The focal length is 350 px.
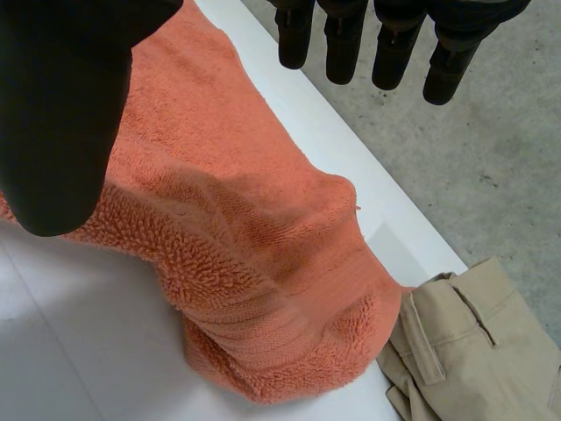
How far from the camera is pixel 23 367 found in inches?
4.82

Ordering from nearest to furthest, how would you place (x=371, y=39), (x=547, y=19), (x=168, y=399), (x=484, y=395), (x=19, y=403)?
(x=19, y=403) → (x=168, y=399) → (x=484, y=395) → (x=547, y=19) → (x=371, y=39)

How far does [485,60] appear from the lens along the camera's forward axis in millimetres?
486

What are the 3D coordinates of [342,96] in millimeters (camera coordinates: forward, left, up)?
(605, -114, 194)

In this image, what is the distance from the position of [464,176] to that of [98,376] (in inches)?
21.64

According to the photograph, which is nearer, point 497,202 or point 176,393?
point 176,393

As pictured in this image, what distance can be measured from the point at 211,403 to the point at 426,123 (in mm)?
520

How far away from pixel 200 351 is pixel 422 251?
38.3cm

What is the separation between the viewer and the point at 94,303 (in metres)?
0.150

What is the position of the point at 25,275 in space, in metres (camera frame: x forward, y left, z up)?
(0.140, 0.103, -0.028)

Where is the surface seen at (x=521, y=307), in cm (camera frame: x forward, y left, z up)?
(30.6, -21.8, -8.9)

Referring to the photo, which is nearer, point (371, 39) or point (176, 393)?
point (176, 393)

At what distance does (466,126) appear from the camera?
516mm

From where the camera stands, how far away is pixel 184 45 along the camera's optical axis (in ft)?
1.121

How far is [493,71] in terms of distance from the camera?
1.585 feet

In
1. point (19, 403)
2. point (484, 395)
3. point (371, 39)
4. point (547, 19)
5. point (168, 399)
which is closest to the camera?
point (19, 403)

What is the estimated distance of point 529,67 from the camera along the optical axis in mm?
462

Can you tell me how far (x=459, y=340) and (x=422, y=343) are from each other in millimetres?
22

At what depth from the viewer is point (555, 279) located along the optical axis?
501 millimetres

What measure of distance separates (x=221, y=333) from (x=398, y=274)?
0.274 metres

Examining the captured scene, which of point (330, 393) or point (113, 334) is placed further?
point (330, 393)

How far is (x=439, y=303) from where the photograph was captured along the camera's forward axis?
22.6cm

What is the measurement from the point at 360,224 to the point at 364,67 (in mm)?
320
